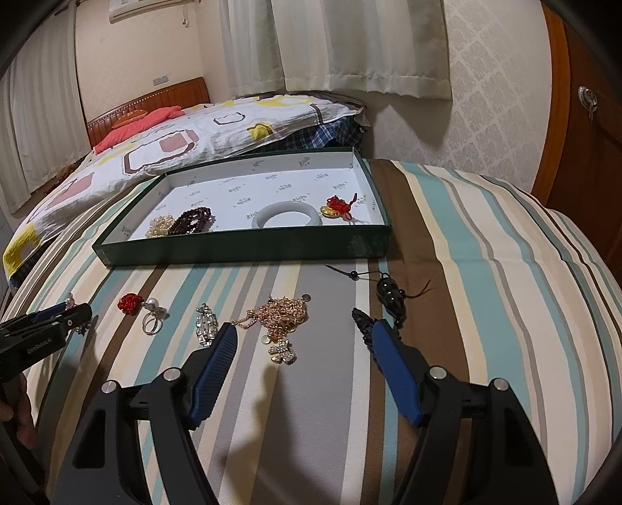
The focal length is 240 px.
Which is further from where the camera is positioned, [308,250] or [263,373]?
[308,250]

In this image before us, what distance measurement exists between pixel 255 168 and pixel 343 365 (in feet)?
1.06

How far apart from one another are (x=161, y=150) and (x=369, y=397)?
80.7cm

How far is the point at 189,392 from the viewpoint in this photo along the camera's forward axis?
0.07 m

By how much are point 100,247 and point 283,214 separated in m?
0.23

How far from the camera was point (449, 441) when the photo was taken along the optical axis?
0.04 m

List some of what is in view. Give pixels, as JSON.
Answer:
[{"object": "necklace", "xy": [278, 322]}]

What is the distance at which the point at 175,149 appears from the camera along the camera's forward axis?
59.8 cm

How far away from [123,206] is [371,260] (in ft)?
1.49

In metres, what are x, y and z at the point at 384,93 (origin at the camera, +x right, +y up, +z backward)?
(0.307, 0.653, -0.683)

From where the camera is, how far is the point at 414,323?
15.0 cm

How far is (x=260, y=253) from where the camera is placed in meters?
0.20

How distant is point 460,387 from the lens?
0.197 feet

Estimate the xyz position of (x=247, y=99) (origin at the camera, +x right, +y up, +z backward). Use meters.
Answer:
(-0.349, 1.043, -1.185)

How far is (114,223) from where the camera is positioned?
0.24 metres

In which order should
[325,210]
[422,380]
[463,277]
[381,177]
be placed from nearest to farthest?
[422,380], [463,277], [325,210], [381,177]

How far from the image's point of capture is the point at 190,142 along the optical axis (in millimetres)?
622

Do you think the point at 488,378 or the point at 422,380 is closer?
the point at 422,380
